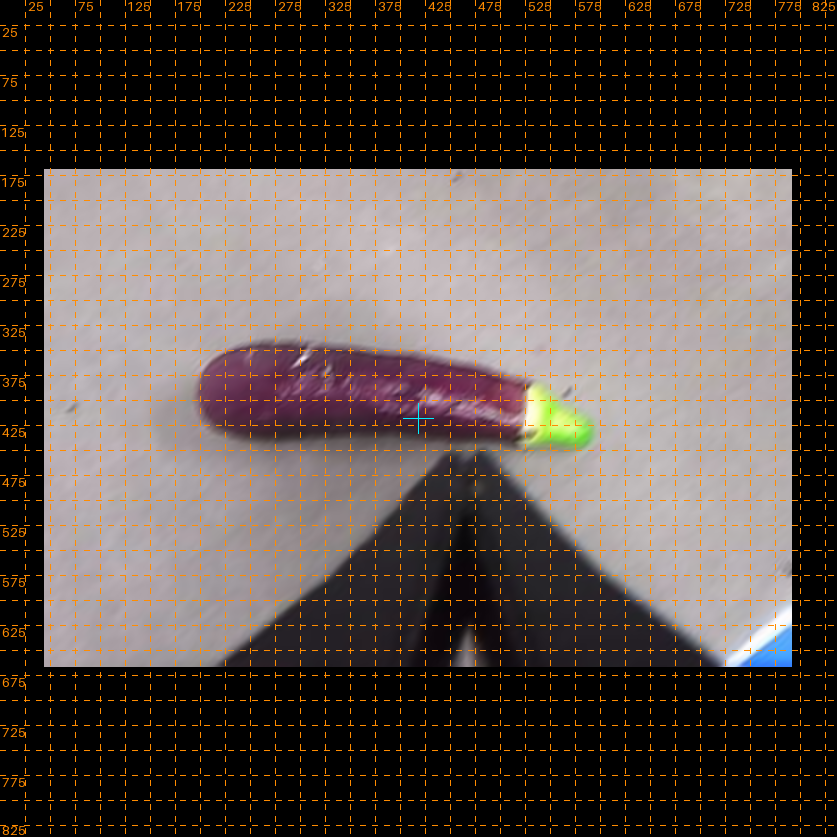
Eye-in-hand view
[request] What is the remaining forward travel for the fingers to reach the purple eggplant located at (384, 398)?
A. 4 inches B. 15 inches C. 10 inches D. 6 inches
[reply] C
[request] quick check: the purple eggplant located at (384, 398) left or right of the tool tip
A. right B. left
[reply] B
